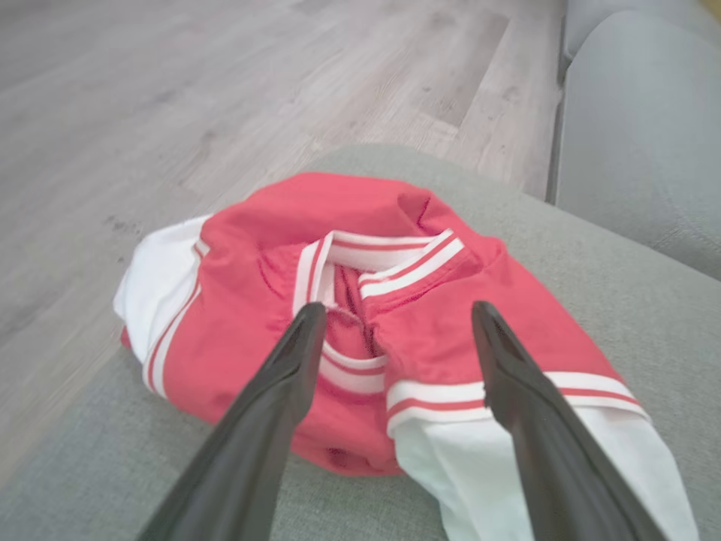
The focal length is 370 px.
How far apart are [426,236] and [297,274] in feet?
0.281

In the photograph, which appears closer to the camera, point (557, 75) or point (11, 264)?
point (11, 264)

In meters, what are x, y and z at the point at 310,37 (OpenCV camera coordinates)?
(-0.163, -0.772, 1.251)

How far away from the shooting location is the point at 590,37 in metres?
1.114

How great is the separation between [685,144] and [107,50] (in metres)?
1.311

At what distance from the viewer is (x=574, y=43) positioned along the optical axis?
1349 mm

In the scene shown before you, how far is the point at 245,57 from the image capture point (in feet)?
3.616

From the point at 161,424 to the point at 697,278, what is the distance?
16.43 inches

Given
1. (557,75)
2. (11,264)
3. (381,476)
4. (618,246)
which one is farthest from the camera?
(557,75)

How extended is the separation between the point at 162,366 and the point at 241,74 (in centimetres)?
108.6

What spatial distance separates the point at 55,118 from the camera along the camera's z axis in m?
0.821

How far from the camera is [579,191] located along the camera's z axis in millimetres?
648

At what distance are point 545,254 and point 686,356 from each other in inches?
4.64

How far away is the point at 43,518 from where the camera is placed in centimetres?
15.3

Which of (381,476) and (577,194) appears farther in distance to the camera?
(577,194)

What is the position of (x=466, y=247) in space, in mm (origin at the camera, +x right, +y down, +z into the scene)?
(63, -14, 214)

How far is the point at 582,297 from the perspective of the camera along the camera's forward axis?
24.4cm

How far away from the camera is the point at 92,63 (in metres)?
0.960

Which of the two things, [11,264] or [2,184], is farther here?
[2,184]

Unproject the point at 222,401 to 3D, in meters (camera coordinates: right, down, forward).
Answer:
(-0.051, 0.049, 0.140)

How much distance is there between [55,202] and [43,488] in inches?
27.58

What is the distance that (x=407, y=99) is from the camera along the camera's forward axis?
3.717ft

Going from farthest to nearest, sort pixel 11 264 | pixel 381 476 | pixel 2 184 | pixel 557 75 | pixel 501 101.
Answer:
pixel 557 75, pixel 501 101, pixel 2 184, pixel 11 264, pixel 381 476
